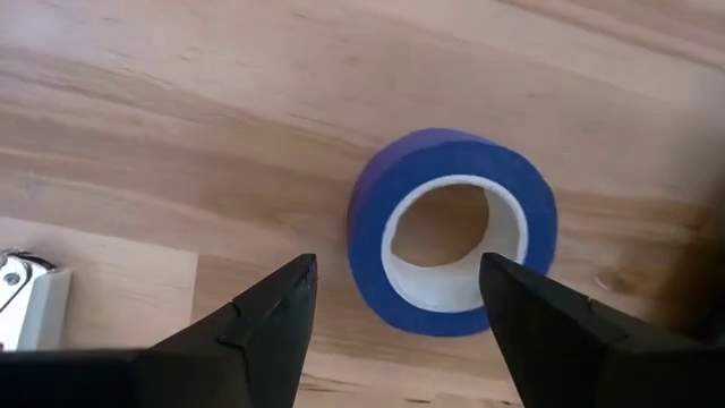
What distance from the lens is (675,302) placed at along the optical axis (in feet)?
0.47

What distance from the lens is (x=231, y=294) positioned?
129 mm

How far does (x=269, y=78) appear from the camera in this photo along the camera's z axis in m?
0.11

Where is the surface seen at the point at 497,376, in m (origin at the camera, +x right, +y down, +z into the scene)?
(0.052, 0.070, 0.149)

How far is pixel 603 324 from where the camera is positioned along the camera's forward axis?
0.06m

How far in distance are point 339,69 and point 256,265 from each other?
0.230 ft

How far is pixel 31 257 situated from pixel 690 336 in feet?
0.80

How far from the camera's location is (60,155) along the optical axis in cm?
11.0

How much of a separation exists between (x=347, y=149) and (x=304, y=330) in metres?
0.06

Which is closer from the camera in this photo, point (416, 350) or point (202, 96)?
point (202, 96)

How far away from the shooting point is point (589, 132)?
0.388 feet

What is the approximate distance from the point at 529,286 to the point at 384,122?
6.2 centimetres

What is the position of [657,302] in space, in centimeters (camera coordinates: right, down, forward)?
(11.2, 3.8, 14.2)

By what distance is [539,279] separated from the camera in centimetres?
8.6

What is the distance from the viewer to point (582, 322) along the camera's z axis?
0.214 ft

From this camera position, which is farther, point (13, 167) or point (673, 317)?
point (673, 317)

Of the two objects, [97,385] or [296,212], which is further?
[296,212]
